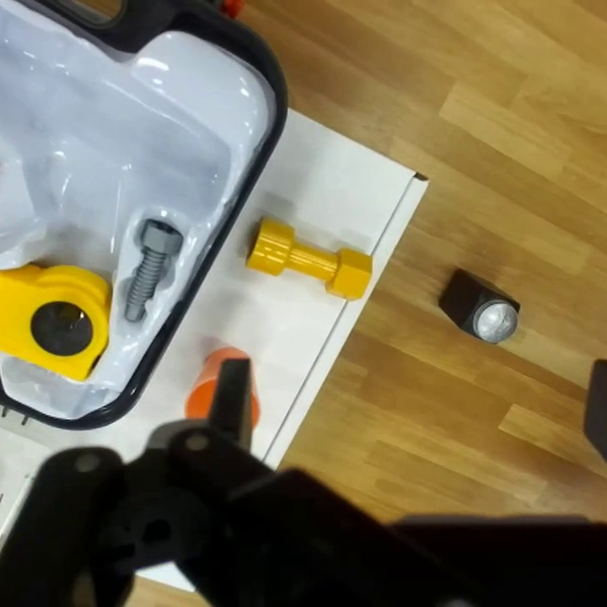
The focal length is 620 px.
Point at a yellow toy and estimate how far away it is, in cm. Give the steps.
Pixel: (39, 313)
Endpoints: (26, 360), (62, 266)
Size in pixels = √((62 - 26)² + (360 - 266)²) = 101 px
Physical size ≈ 5.2 cm
Distance from the camera = focal length × physical size / size in pixels = 620 × 5.2 / 101 = 31.9 cm
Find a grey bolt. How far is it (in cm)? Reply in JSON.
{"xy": [162, 241], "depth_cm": 29.7}
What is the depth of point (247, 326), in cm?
37.5
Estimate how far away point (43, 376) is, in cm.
32.7
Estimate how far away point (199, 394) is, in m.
0.328
